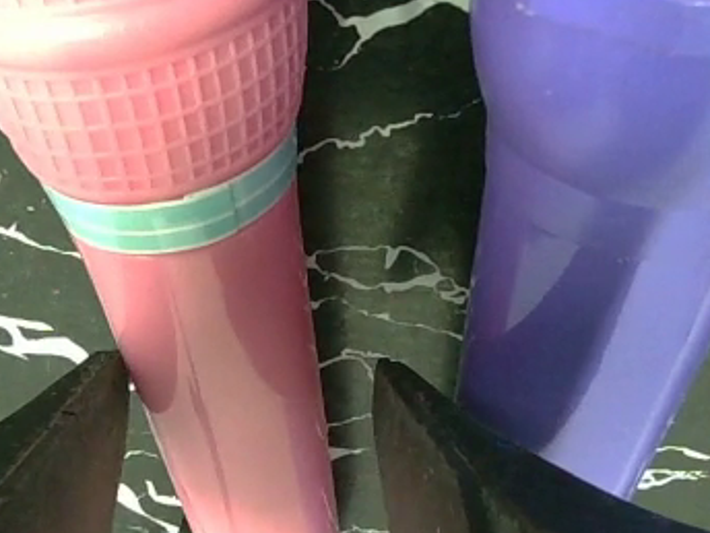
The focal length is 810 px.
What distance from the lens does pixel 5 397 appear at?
19.4 cm

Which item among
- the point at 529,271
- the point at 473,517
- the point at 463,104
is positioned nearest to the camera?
the point at 473,517

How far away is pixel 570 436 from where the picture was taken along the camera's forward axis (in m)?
0.124

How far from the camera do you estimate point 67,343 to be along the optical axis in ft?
0.583

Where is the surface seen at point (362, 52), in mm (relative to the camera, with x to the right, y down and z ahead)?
(1, -33, 126)

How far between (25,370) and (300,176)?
0.092 meters

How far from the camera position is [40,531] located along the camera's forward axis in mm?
88

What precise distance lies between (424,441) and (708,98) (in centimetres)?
5.4

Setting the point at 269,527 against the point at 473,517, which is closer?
the point at 473,517

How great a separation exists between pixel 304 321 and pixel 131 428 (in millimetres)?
80

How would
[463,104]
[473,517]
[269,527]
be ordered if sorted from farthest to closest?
[269,527] → [463,104] → [473,517]

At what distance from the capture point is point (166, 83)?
0.089 m

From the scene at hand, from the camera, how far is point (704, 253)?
9.4cm

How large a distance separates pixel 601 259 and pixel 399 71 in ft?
0.154

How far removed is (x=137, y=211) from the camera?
102 mm

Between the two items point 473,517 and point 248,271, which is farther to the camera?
point 248,271

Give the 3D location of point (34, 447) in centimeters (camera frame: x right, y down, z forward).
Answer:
(-3.9, 2.2, 9.3)

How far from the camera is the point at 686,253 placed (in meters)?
0.094

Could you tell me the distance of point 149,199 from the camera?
100 millimetres

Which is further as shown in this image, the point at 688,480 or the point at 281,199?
the point at 688,480

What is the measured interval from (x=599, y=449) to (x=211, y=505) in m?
0.075

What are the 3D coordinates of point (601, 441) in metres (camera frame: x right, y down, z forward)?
(0.036, 0.026, 0.125)

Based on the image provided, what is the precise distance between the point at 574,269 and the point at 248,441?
0.226ft
